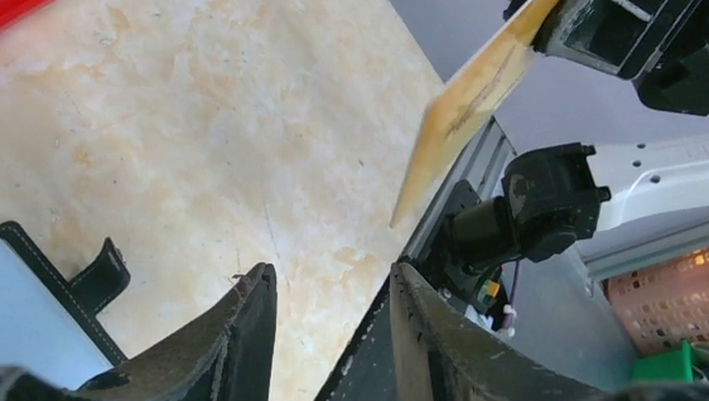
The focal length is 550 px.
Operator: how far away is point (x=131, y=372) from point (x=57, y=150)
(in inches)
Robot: 10.0
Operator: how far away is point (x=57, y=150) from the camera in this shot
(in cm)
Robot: 28.8
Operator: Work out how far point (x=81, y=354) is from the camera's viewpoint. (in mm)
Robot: 249
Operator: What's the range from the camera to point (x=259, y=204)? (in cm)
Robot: 38.9
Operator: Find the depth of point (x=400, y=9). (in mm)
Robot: 781
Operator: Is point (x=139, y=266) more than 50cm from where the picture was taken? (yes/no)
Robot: No
